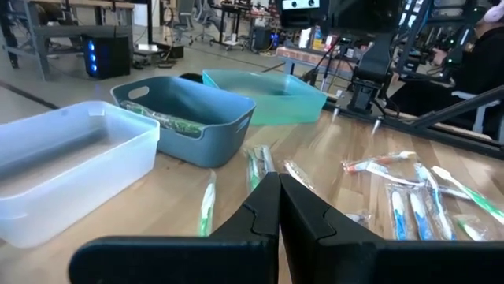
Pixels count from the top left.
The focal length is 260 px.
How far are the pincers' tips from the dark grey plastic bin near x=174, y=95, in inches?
17.1 inches

